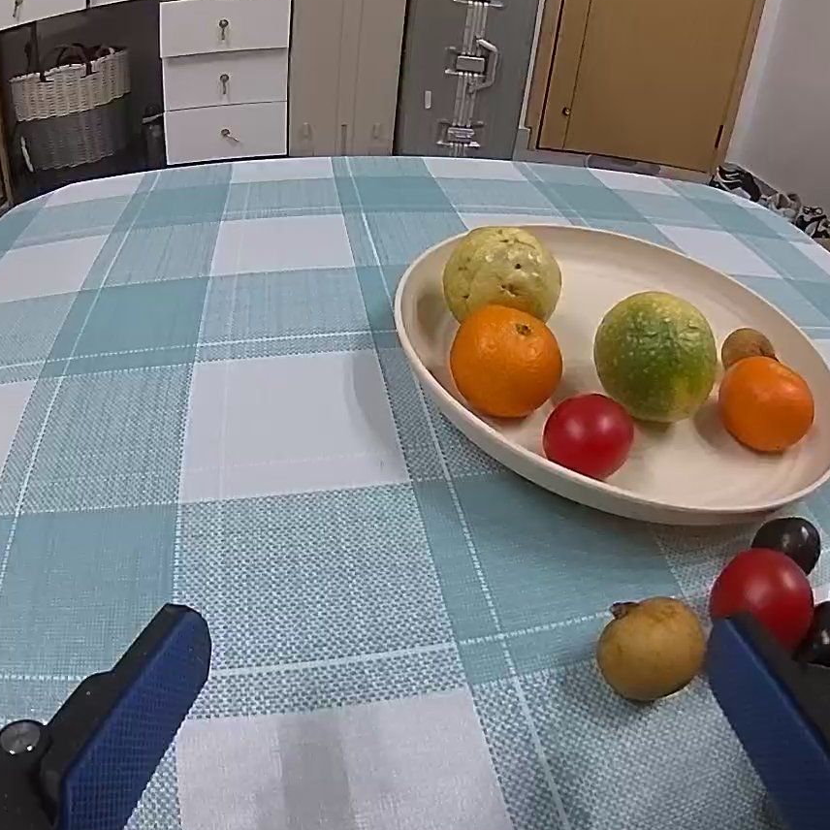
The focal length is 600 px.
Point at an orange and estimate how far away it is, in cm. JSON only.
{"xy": [508, 366], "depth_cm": 22.1}
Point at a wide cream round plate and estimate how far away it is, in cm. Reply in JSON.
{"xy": [686, 475], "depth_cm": 22.6}
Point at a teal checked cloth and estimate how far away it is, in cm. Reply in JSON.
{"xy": [405, 808], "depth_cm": 13.1}
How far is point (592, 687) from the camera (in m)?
0.163
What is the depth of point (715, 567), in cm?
20.2
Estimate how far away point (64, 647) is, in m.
0.145
